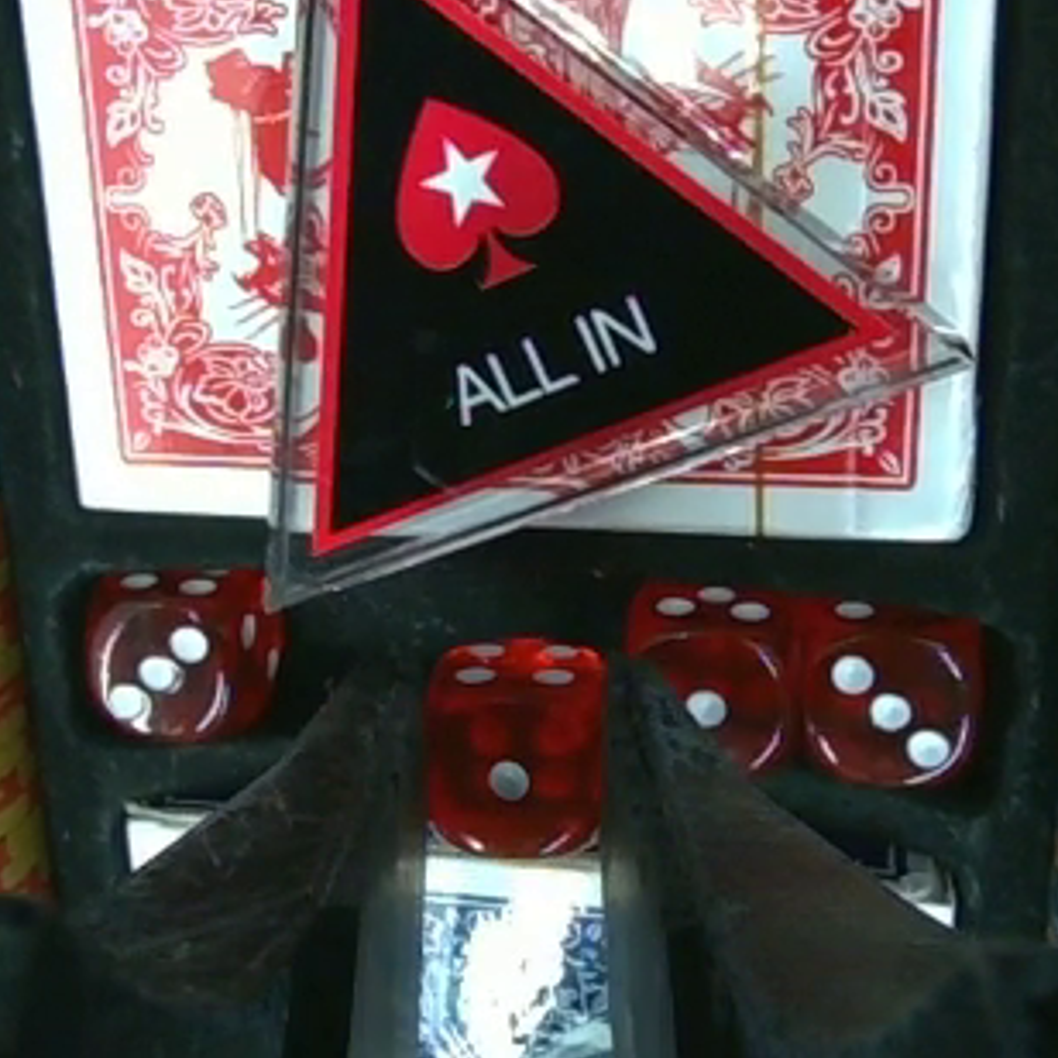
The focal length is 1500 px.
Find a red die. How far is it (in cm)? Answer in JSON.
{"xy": [516, 692], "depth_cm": 14.8}
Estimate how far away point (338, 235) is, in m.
0.136
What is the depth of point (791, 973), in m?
0.072
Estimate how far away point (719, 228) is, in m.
0.130
